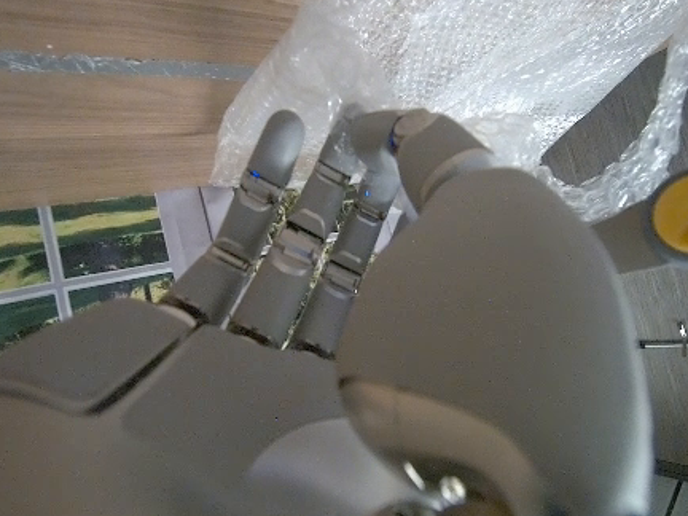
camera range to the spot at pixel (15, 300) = 398 millimeters
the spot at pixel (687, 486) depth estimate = 1548 millimeters
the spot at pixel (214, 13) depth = 224 millimeters
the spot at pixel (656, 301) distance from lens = 1564 millimeters
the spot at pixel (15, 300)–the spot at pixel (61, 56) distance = 296 millimeters
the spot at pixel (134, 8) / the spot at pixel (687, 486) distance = 2447 millimeters
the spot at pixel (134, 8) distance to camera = 205 millimeters
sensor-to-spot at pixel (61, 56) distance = 223 millimeters
